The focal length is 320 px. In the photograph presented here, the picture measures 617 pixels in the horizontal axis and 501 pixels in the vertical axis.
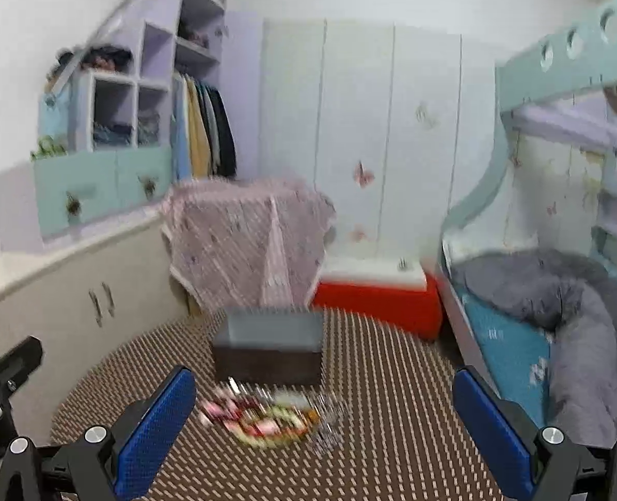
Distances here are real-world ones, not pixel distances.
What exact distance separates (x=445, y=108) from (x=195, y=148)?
133.7 cm

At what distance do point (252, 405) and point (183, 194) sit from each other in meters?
1.102

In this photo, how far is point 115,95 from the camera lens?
3.357 ft

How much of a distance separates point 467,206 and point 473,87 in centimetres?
71.1

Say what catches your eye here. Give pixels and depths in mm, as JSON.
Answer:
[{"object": "box", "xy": [268, 350], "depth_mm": 365}]

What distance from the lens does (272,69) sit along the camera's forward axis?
1.665 meters

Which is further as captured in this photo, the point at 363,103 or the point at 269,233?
the point at 363,103

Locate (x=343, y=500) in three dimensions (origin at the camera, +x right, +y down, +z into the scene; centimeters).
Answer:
(3.0, 22.7, 22.4)

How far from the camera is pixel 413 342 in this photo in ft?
1.595

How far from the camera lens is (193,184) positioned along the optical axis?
131.8cm

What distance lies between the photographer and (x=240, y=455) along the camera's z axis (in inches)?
10.79

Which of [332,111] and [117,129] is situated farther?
[332,111]

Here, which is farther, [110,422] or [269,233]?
[269,233]

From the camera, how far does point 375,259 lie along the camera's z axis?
1.844m

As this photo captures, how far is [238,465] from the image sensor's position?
26.1 centimetres

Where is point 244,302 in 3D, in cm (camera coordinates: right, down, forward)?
(-25.6, 20.3, 124.5)

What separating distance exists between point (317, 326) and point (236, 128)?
5.212ft

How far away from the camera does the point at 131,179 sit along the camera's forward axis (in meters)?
1.087
